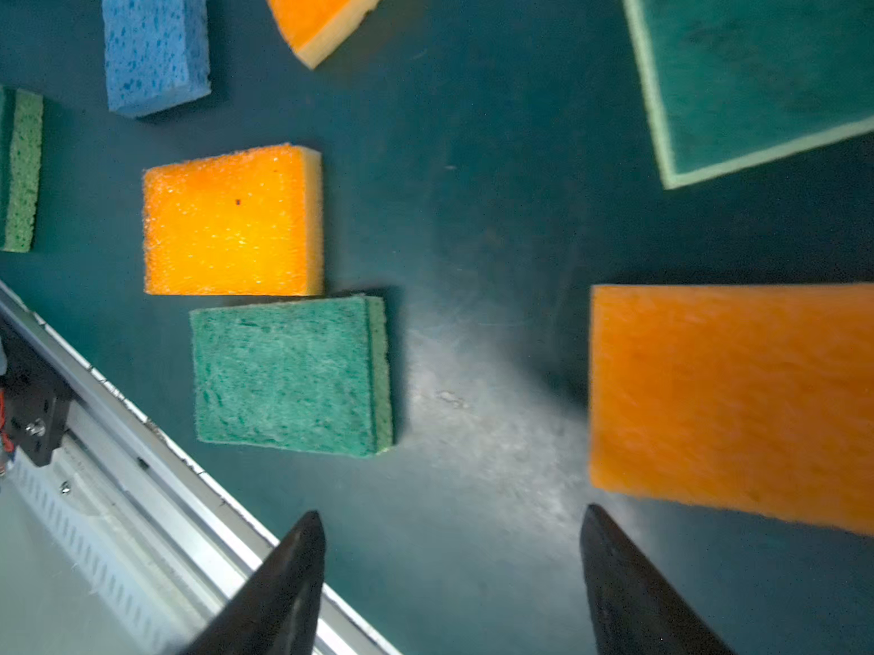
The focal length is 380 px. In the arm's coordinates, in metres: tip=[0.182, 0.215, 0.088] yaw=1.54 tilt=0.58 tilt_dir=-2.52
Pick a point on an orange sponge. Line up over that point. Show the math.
Orange sponge: at (790, 403)
Going straight down, the gripper lands at: (510, 440)
Offset right in the picture: about 0.089 m
Offset up in the picture: about 0.027 m
Picture right, in the arm's axes = (cos(yaw), sin(yaw)) = (cos(1.54), sin(1.54)) = (0.031, 1.000)
Picture up, in the arm's axes = (-sin(yaw), cos(yaw)) = (-1.000, 0.031)
Move = offset right * picture right + offset up * picture up = 0.089 * (0.031, 1.000) + 0.027 * (-1.000, 0.031) = (-0.024, 0.090) m
New position = tip + move = (0.182, 0.215) + (-0.024, 0.090) = (0.158, 0.305) m
Distance to move = sqrt((-0.024)^2 + 0.090^2) = 0.093 m
Lined up before moving (within 0.02 m)? 0.093 >= 0.02, so no
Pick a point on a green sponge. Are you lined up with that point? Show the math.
Green sponge: at (289, 363)
Going straight down, the gripper lands at: (510, 440)
Offset right in the picture: about -0.112 m
Offset up in the picture: about 0.028 m
Picture right, in the arm's axes = (cos(yaw), sin(yaw)) = (cos(1.54), sin(1.54)) = (0.031, 1.000)
Picture up, in the arm's axes = (-sin(yaw), cos(yaw)) = (-1.000, 0.031)
Move = offset right * picture right + offset up * picture up = -0.112 * (0.031, 1.000) + 0.028 * (-1.000, 0.031) = (-0.031, -0.111) m
New position = tip + move = (0.182, 0.215) + (-0.031, -0.111) = (0.151, 0.104) m
Distance to move = sqrt((-0.031)^2 + (-0.111)^2) = 0.115 m
Lined up (within 0.02 m)? 0.115 >= 0.02, so no
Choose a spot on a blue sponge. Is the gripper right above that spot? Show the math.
Blue sponge: at (156, 31)
Going straight down, the gripper lands at: (510, 440)
Offset right in the picture: about -0.208 m
Offset up in the picture: about 0.207 m
Picture right, in the arm's axes = (cos(yaw), sin(yaw)) = (cos(1.54), sin(1.54)) = (0.031, 1.000)
Picture up, in the arm's axes = (-sin(yaw), cos(yaw)) = (-1.000, 0.031)
Move = offset right * picture right + offset up * picture up = -0.208 * (0.031, 1.000) + 0.207 * (-1.000, 0.031) = (-0.213, -0.202) m
New position = tip + move = (0.182, 0.215) + (-0.213, -0.202) = (-0.031, 0.013) m
Distance to move = sqrt((-0.213)^2 + (-0.202)^2) = 0.294 m
Lined up (within 0.02 m)? 0.294 >= 0.02, so no
